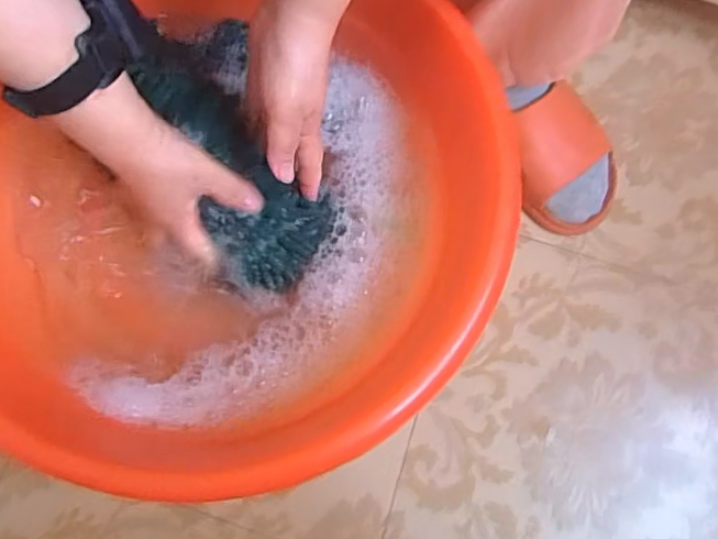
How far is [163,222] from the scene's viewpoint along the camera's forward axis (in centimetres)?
48.5

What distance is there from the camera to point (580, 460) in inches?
21.09

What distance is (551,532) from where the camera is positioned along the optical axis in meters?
0.521

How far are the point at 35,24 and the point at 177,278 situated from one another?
0.743ft

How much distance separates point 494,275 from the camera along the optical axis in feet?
1.381

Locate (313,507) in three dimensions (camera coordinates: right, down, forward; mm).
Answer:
(-37, 187, 514)

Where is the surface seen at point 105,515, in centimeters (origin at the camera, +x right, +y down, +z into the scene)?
(-20.1, 19.4, 50.0)

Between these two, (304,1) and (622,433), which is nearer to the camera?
(304,1)

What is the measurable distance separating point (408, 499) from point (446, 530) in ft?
0.122

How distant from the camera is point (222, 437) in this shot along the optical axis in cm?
44.5

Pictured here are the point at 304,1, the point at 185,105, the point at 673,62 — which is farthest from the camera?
the point at 673,62

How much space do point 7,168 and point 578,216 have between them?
473mm

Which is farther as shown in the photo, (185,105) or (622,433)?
(622,433)

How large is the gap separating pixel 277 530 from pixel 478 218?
285 mm

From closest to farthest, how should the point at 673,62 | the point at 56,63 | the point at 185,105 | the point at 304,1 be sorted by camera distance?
the point at 56,63
the point at 304,1
the point at 185,105
the point at 673,62

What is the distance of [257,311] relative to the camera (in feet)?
1.647

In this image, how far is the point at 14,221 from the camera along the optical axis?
1.639 ft

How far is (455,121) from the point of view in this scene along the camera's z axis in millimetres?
487

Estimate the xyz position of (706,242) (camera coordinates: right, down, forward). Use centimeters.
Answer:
(30.2, -2.4, 59.6)

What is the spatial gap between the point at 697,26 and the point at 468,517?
1.670 feet

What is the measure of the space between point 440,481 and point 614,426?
148 millimetres

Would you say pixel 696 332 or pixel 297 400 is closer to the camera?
pixel 297 400

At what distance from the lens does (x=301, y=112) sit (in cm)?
42.1
